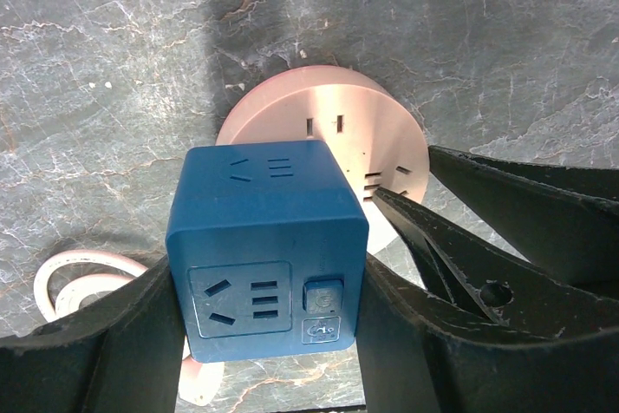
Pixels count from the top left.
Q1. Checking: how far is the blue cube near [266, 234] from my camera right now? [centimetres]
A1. 10.5

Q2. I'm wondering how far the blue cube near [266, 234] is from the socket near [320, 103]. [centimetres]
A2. 6.9

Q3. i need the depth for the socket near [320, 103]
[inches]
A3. 5.9

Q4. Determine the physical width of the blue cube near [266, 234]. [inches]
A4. 2.2

